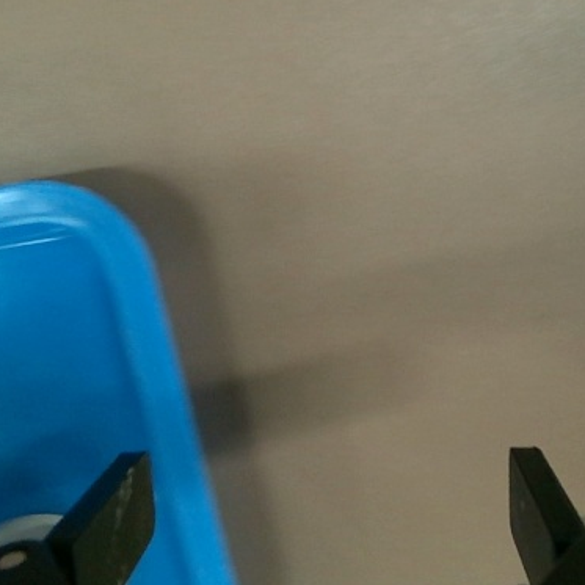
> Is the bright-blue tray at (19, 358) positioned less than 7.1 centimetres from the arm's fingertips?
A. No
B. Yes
A
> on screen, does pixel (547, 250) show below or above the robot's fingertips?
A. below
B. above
B
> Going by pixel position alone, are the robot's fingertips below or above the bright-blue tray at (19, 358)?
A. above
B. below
B
